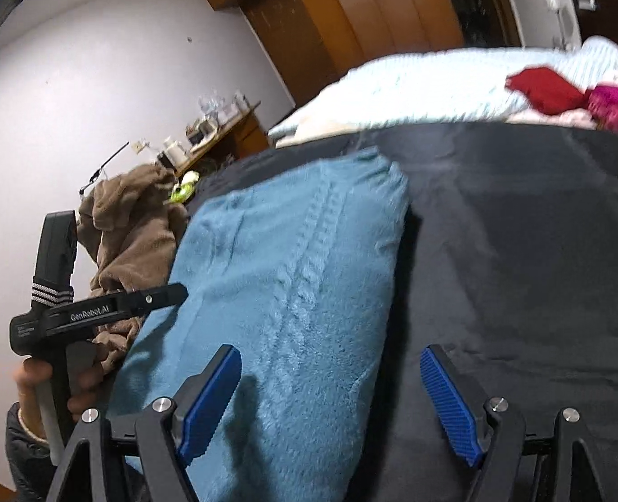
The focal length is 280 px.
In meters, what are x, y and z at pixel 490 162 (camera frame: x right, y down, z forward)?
(0.192, -0.100, 0.241)

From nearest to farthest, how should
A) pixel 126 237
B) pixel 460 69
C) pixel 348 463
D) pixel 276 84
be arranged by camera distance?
pixel 348 463
pixel 126 237
pixel 460 69
pixel 276 84

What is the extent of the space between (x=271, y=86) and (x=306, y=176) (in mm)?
3888

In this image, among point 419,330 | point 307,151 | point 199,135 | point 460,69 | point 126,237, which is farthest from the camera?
point 199,135

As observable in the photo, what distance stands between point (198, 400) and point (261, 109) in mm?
3688

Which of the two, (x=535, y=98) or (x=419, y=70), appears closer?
(x=535, y=98)

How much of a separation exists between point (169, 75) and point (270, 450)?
10.010 ft

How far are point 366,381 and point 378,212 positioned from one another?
0.112 m

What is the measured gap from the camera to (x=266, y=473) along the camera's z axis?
8.6 centimetres

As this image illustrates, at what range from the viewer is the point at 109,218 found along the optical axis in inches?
13.85

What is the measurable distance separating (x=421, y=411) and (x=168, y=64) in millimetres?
3148

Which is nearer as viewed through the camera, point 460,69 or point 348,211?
point 348,211

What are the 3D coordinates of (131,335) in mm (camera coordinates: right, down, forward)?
(-230, 102, 291)

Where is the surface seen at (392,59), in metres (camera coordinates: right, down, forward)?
(0.526, -1.313, 1.486)

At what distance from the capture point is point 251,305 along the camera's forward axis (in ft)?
0.517

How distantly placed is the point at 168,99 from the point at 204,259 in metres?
2.701

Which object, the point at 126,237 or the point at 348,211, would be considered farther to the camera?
the point at 126,237

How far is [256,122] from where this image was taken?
2.537 meters

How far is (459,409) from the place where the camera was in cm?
6.9

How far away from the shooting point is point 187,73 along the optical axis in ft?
7.445

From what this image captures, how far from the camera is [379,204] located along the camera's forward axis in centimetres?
18.9

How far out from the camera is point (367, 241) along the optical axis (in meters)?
0.164

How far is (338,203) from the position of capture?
192 millimetres
